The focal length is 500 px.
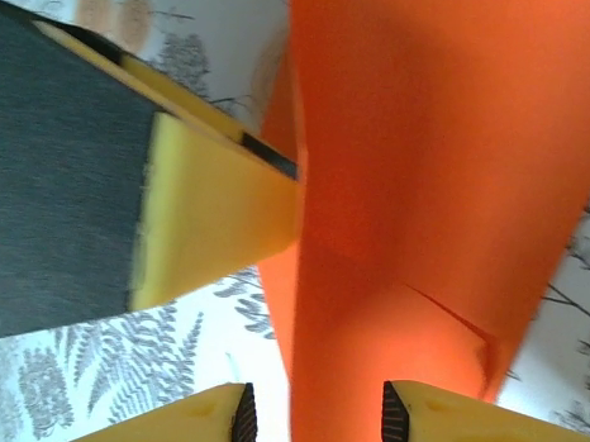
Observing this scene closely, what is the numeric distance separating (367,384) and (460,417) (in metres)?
0.055

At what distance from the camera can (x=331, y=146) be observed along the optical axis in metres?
0.134

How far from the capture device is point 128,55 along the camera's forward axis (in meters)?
0.140

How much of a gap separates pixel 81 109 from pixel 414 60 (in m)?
0.078

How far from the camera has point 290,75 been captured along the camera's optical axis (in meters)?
0.151

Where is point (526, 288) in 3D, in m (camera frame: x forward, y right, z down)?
(0.104, 0.049, 0.014)

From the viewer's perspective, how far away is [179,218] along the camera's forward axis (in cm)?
8.7

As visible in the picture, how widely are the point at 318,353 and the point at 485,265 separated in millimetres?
50

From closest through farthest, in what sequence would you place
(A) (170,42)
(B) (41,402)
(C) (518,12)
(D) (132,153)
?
(D) (132,153)
(C) (518,12)
(A) (170,42)
(B) (41,402)

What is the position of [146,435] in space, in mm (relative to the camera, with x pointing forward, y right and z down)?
(71, -21, 31)

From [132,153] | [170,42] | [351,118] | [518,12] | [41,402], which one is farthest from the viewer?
[41,402]

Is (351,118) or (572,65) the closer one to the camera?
(572,65)

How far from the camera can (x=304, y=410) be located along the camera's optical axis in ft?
0.440

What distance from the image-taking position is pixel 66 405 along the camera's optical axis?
0.263 metres

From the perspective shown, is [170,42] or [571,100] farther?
[170,42]

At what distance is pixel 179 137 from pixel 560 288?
0.081 metres

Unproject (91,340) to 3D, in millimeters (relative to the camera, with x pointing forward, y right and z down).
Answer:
(242, -98, 57)

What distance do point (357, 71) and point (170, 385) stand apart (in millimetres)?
140

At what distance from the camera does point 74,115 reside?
8.1 cm

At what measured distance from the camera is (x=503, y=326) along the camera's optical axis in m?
0.107

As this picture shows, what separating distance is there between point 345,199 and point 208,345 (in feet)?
0.273

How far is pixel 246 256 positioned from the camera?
4.01 inches

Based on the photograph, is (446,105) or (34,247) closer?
(34,247)
